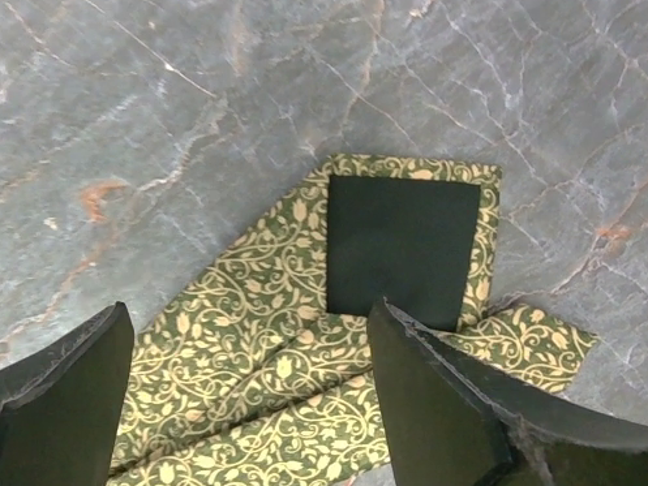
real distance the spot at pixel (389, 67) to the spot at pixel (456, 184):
1.8 inches
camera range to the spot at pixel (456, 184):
7.7 inches
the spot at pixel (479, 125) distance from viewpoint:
7.9 inches
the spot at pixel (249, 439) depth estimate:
7.7 inches
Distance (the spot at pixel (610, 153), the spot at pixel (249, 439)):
6.2 inches
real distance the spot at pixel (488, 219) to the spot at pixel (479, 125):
1.3 inches
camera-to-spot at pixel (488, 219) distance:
7.8 inches
